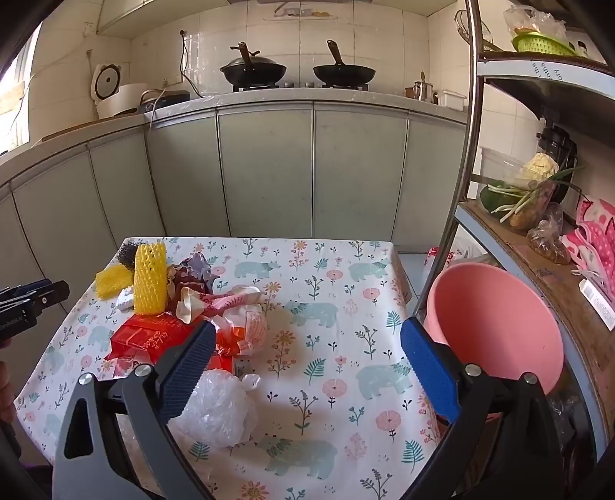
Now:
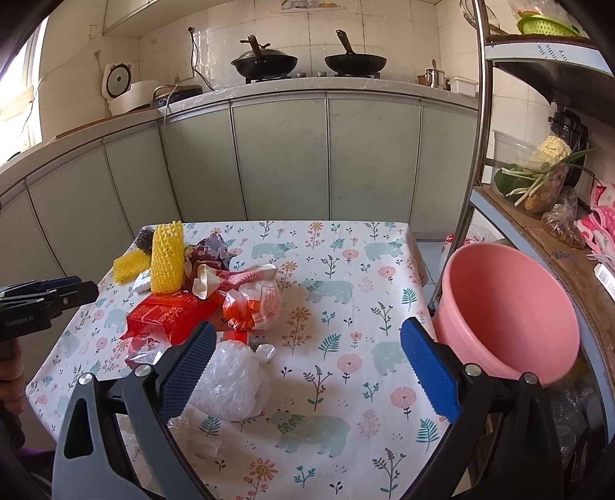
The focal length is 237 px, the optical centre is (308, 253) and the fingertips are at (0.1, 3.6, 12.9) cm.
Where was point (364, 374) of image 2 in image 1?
[349, 398]
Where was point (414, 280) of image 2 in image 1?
[398, 302]
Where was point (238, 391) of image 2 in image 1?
[226, 421]
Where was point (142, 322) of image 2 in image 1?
[126, 345]
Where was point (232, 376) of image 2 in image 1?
[220, 407]
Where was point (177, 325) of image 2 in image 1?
[162, 351]
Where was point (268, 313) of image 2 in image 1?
[253, 340]
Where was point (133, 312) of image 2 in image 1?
[117, 333]
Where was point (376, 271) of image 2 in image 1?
[360, 293]
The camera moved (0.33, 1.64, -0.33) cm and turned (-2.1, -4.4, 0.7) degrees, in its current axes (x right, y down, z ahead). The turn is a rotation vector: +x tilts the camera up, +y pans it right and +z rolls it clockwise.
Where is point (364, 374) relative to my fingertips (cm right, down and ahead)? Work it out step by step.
Same point in image 1: (349, 398)
Lens distortion: too large to triangulate
Depth by eye ≈ 19.0 cm
Right of the camera ≈ 5.0 cm
Down from the camera ≈ 10.9 cm
From the fingertips = (right, down, depth) − fingertips = (5.0, 10.9, 19.0) − (0.1, 3.6, 12.9) = (4.9, 7.3, 6.1) cm
Would closing now pinch that exact spot? no
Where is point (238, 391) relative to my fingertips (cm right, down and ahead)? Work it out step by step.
Same point in image 1: (226, 421)
Lens distortion: too large to triangulate
Depth by eye ≈ 13.5 cm
Right of the camera ≈ -4.7 cm
Down from the camera ≈ 9.2 cm
From the fingertips = (right, down, depth) − fingertips = (-4.7, 9.2, 13.5) − (0.1, 3.6, 12.9) = (-4.8, 5.6, 0.6) cm
Would closing now pinch that exact spot? no
